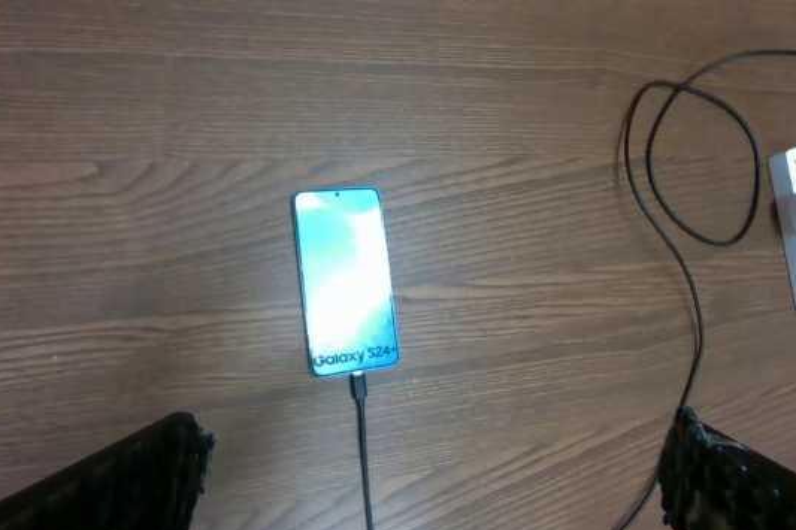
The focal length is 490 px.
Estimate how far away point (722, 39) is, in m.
0.606
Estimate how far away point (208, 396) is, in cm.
37.9
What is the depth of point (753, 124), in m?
0.609
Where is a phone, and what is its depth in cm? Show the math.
Location: (338, 214)
Edge pixels: (334, 189), (355, 370)
Size in the image = sqrt((355 - 334)^2 + (370 - 189)^2) = 182 px
Actual size ≈ 15.5 cm
Distance from the camera = focal length * actual size / size in the image = 490 * 15.5 / 182 = 41.7 cm
